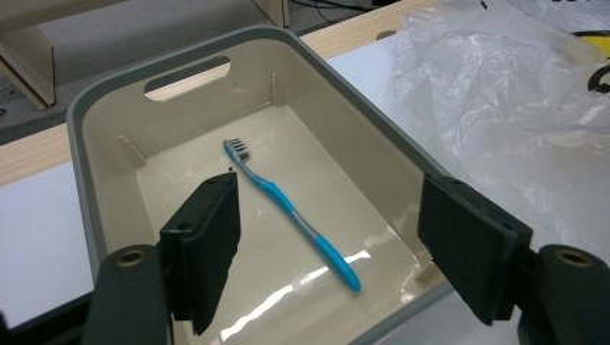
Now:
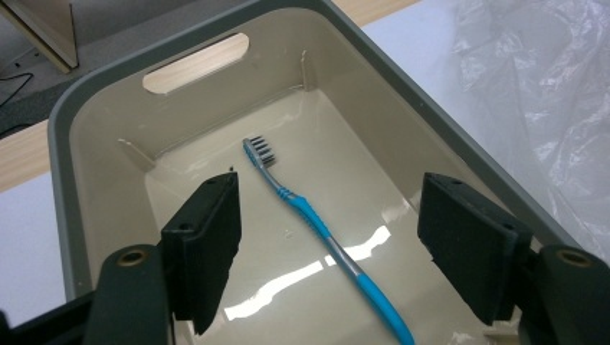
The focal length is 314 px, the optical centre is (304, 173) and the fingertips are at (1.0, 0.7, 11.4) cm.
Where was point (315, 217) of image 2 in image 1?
[282, 197]
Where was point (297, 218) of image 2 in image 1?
[267, 198]
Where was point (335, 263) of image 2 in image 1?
[298, 231]
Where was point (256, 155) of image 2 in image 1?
[234, 152]
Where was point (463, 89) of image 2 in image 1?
[398, 101]
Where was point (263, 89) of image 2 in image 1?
[241, 104]
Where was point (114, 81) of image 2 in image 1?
[121, 86]
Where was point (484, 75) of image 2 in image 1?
[411, 90]
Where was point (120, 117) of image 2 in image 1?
[122, 117]
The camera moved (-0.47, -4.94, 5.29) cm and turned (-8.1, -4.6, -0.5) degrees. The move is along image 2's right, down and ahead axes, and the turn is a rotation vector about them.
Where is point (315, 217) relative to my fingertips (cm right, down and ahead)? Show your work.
Same point in image 1: (282, 197)
Lens distortion: small
With the camera's turn undone = (282, 197) rotated by (8.1, 4.6, 0.5) degrees = (307, 152)
Disparity in y = 152 − 217 = -65 px
Pixels from centre = 152 − 173 = -21 px
Depth = (focal length × move down − pixels from centre × move ahead) / disparity = (314 × (-4.94) − (-21) × 5.29) / (-65) = (-1551.16 − (-111.09)) / (-65) = -1440.07 / (-65) = 22.2 cm
Right of the camera = (x − centre x) × depth / focal length = (315 − 304) × 22.2 / 314 = 0.8 cm
Down from the camera = (y − centre y) × depth / focal length = (217 − 173) × 22.2 / 314 = 3.1 cm
From the fingertips = (right, down, depth) − fingertips = (0.8, 3.1, 22.2) − (1.0, 0.7, 11.4) = (-0.2, 2.4, 10.8) cm
If I closed now, would that point be between the fingertips? no
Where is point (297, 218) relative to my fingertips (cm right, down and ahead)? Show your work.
Same point in image 1: (267, 198)
Lens distortion: small
With the camera's turn undone = (267, 198) rotated by (8.1, 4.6, 0.5) degrees = (292, 153)
Disparity in y = 153 − 218 = -65 px
Pixels from centre = 153 − 173 = -20 px
Depth = (focal length × move down − pixels from centre × move ahead) / disparity = (314 × (-4.94) − (-20) × 5.29) / (-65) = (-1551.16 − (-105.8)) / (-65) = -1445.36 / (-65) = 22.2 cm
Right of the camera = (x − centre x) × depth / focal length = (297 − 304) × 22.2 / 314 = -0.5 cm
Down from the camera = (y − centre y) × depth / focal length = (218 − 173) × 22.2 / 314 = 3.2 cm
From the fingertips = (right, down, depth) − fingertips = (-0.5, 3.2, 22.2) − (1.0, 0.7, 11.4) = (-1.5, 2.5, 10.8) cm
If I closed now, would that point be between the fingertips? no
